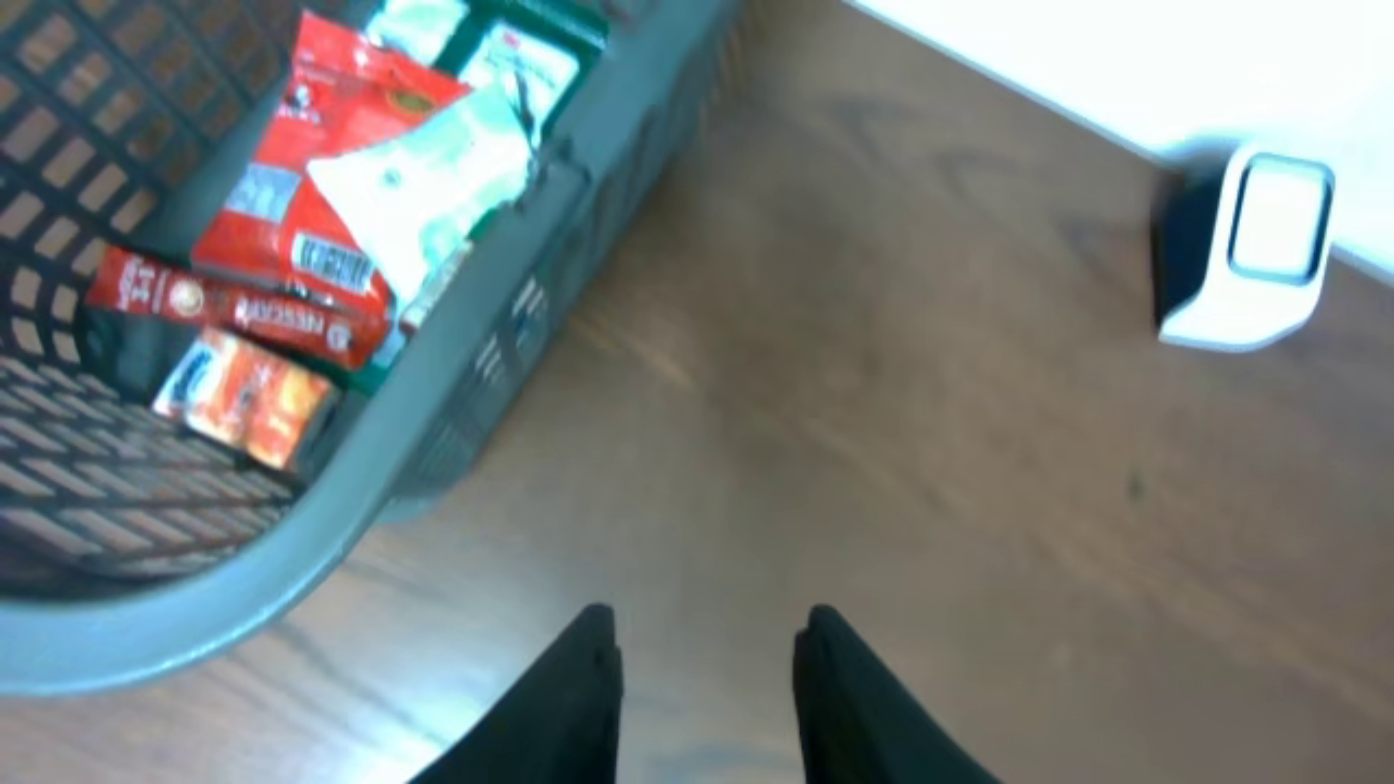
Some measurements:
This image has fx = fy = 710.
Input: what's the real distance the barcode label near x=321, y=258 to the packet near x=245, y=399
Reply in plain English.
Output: The packet near x=245, y=399 lies at a distance from the barcode label near x=321, y=258 of about 8.6 centimeters.
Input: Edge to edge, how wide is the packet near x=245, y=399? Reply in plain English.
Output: The packet near x=245, y=399 measures 5.2 centimeters across.
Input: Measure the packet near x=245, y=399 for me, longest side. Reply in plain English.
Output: From one end to the other, the packet near x=245, y=399 is roughly 7.8 centimeters.
